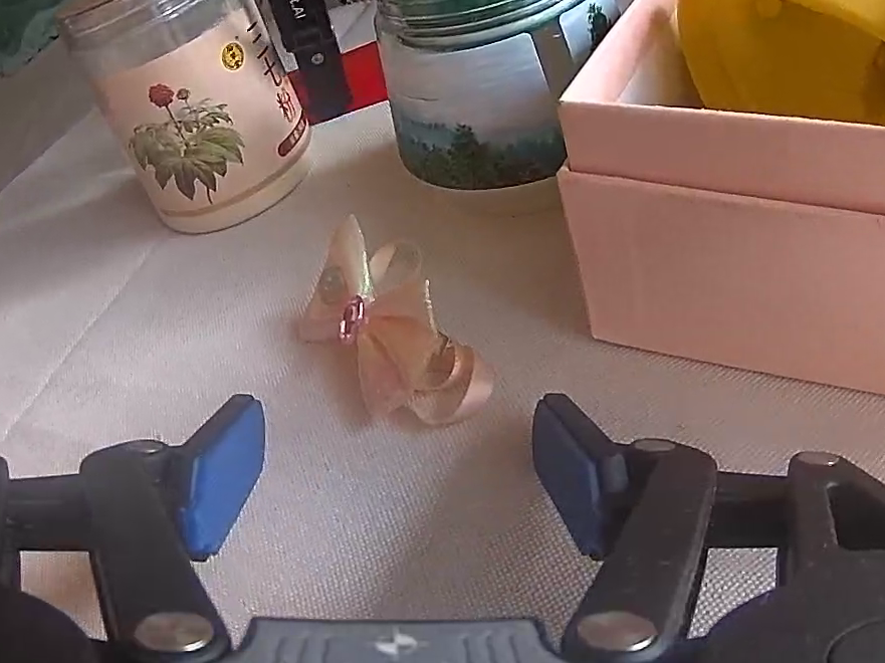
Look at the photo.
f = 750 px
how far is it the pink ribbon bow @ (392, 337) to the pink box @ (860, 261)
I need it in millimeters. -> About 111 millimeters.
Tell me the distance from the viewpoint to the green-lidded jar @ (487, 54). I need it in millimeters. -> About 199 millimeters.
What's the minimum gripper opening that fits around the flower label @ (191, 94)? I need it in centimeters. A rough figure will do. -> About 7 centimeters.
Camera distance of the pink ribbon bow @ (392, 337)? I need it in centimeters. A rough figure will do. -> About 19 centimeters.
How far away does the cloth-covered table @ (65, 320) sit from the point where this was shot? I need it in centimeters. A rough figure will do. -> About 27 centimeters.
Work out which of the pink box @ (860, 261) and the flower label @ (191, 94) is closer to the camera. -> The pink box.
